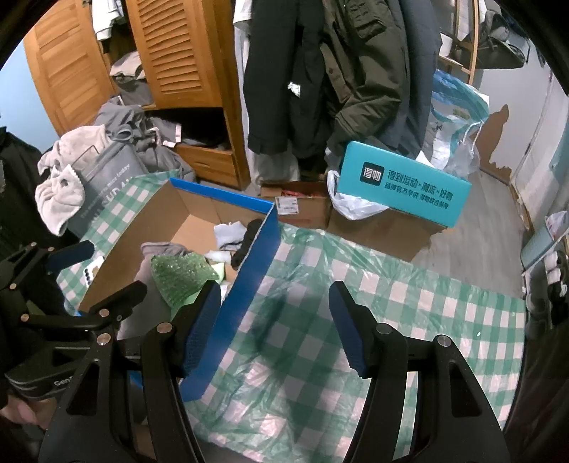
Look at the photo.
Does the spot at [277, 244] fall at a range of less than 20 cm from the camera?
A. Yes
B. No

B.

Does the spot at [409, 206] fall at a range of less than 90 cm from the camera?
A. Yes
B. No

A.

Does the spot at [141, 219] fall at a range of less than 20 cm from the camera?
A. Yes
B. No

B.

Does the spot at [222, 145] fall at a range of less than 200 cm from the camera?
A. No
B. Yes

B.

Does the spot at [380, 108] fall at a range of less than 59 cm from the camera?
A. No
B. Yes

B.

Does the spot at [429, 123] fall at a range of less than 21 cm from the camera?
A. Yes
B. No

B.

